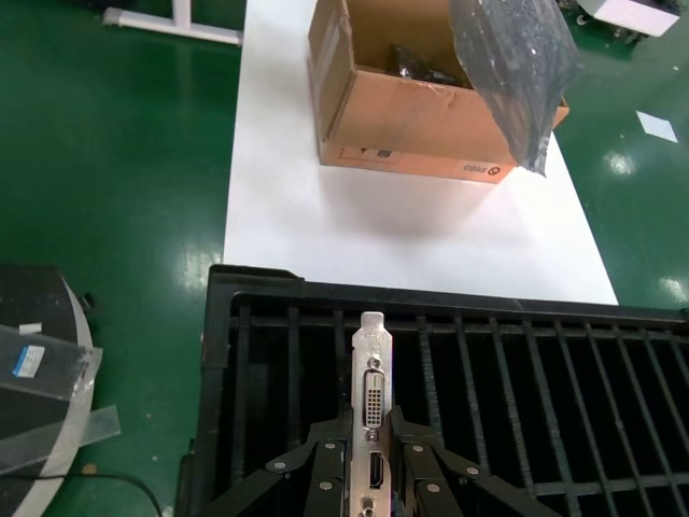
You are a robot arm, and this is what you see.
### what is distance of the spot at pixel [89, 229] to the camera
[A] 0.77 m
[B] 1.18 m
B

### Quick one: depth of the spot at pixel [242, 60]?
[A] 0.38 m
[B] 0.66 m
B

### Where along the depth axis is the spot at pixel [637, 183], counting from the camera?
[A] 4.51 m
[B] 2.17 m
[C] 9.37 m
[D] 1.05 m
B

